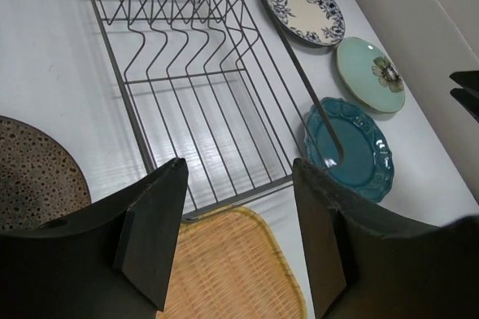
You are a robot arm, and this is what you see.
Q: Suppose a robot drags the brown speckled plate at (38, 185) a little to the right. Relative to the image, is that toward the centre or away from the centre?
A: Toward the centre
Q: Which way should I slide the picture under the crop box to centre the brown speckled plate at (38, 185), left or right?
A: Right
